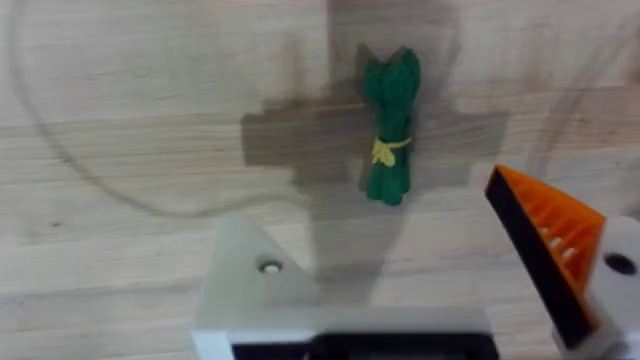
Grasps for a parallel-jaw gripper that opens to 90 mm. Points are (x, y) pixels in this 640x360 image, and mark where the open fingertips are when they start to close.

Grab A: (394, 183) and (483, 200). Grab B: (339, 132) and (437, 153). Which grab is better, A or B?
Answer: B

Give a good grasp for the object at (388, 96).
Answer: [[354, 131], [420, 127]]

